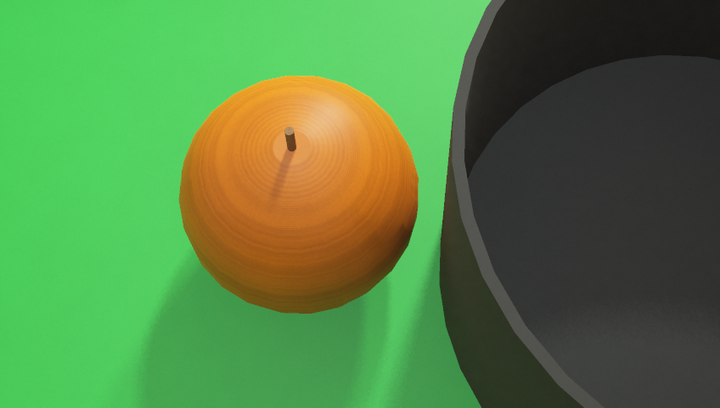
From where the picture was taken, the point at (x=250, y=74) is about 36.7 cm away.
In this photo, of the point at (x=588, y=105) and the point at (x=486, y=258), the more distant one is the point at (x=588, y=105).
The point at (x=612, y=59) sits 36.1 cm from the camera.
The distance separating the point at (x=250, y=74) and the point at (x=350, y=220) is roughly 10.4 cm.
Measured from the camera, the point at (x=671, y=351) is 32.4 cm away.
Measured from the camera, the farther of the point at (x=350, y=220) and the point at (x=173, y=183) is the point at (x=173, y=183).
